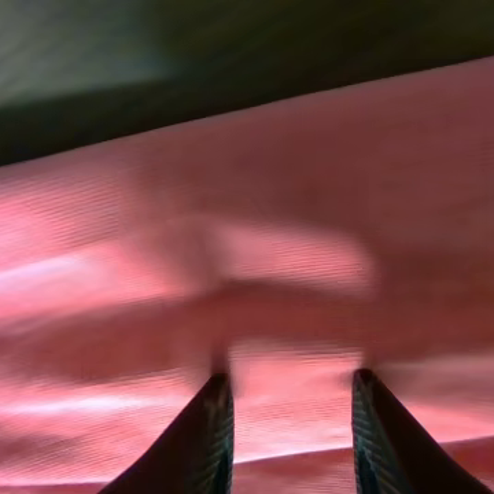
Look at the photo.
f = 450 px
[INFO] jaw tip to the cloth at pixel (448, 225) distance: 51 millimetres.
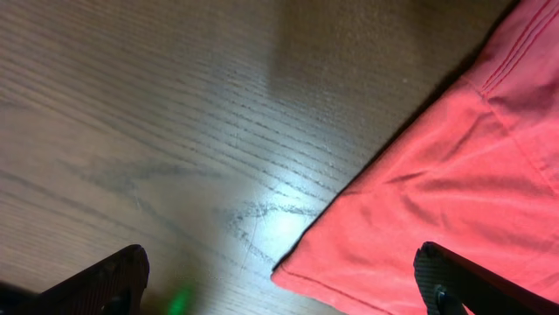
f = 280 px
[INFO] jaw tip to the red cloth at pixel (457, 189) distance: 142 millimetres.
